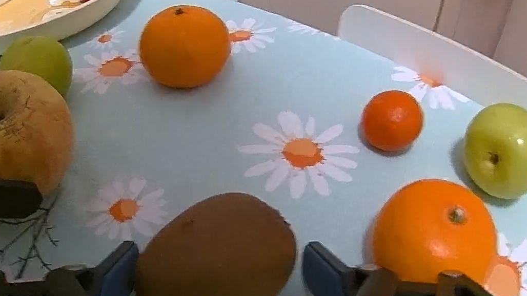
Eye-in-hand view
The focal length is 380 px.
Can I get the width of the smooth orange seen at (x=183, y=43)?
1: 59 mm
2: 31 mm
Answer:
1
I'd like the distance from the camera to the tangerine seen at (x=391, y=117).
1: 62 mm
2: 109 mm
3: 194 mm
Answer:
3
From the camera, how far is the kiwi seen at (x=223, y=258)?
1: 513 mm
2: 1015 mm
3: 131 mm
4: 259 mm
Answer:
3
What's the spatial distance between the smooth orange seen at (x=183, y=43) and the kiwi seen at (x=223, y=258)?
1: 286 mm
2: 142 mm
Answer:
2
